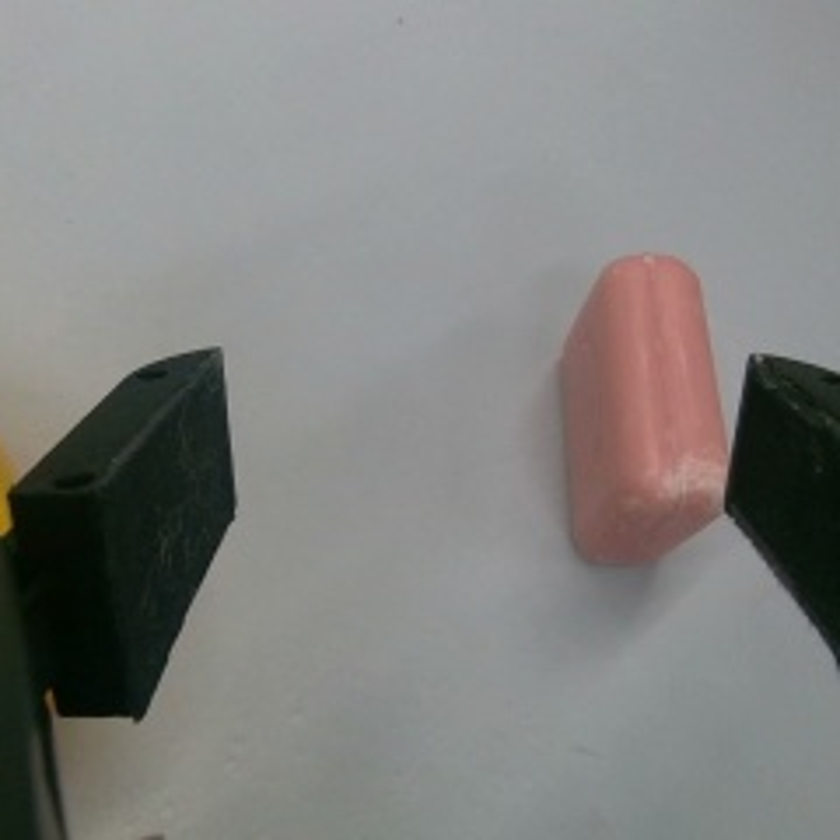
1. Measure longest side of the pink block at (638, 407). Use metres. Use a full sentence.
Lengthwise, the pink block at (638, 407) comes in at around 0.083 meters.
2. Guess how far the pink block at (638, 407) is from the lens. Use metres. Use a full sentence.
In this image, the depth of the pink block at (638, 407) is roughly 0.190 meters.
